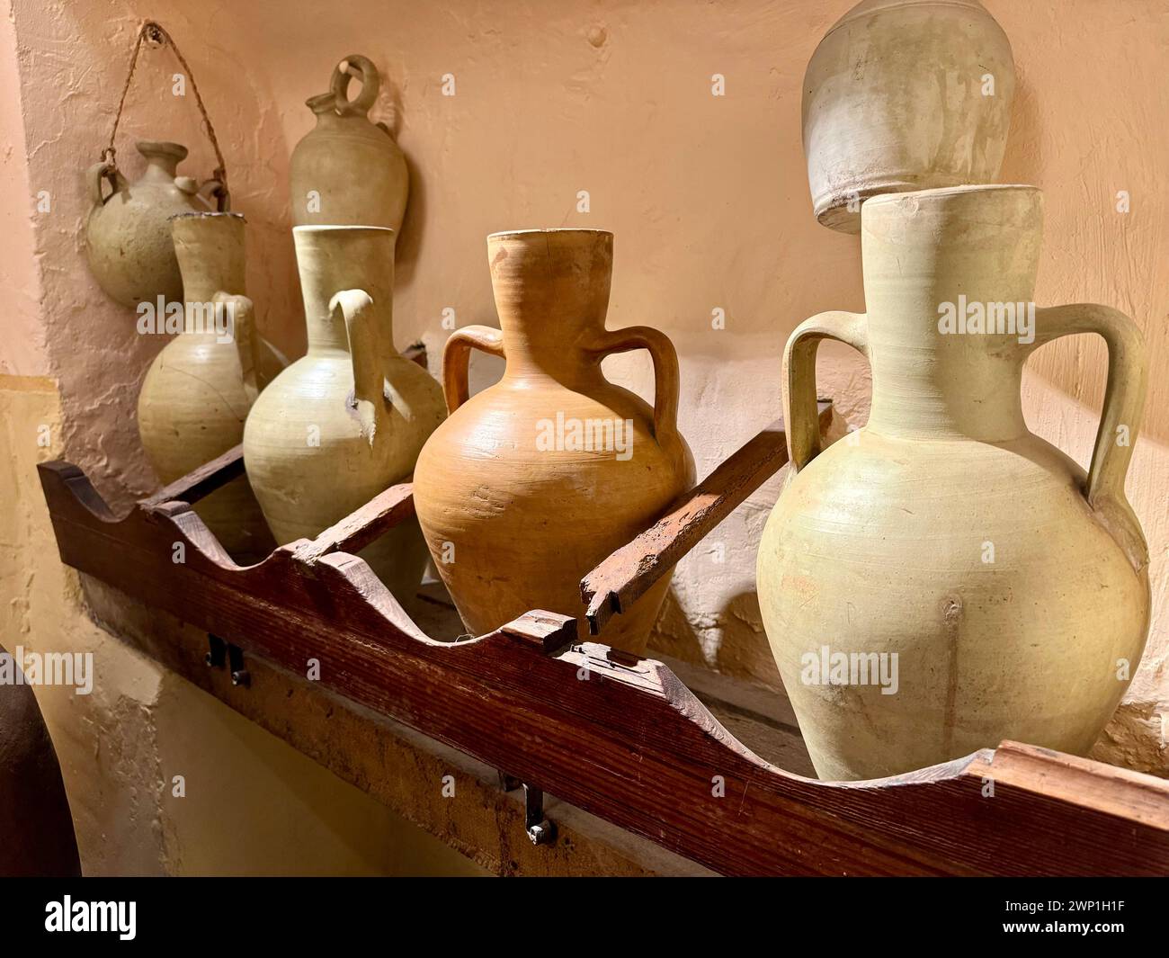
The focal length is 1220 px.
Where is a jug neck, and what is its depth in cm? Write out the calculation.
Pixel: (951, 308)
Endpoints: (942, 437), (957, 187)
Size in pixels = √((957 - 942)² + (437 - 187)²) = 250 px
Physical size ≈ 17.0 cm
Depth = focal length · physical size / size in pixels = 1220 · 17.0 / 250 = 83.0 cm
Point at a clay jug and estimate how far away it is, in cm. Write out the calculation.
Pixel: (954, 509)
Endpoints: (935, 762), (973, 186)
Size in pixels = √((973 - 935)² + (762 - 186)²) = 577 px
Physical size ≈ 38.3 cm
Depth = focal length · physical size / size in pixels = 1220 · 38.3 / 577 = 81.0 cm
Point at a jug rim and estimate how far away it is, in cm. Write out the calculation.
Pixel: (340, 228)
Endpoints: (292, 228), (393, 228)
Size in pixels = 393 - 292 = 101 px
Physical size ≈ 10.6 cm
Depth = focal length · physical size / size in pixels = 1220 · 10.6 / 101 = 128.0 cm
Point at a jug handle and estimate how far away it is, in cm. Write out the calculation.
Pixel: (1110, 416)
Endpoints: (1092, 303), (1137, 569)
Size in pixels = √((1137 - 1092)² + (569 - 303)²) = 270 px
Physical size ≈ 18.0 cm
Depth = focal length · physical size / size in pixels = 1220 · 18.0 / 270 = 81.3 cm
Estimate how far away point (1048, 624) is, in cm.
77.3
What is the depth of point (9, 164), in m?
1.55
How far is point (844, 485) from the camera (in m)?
0.83
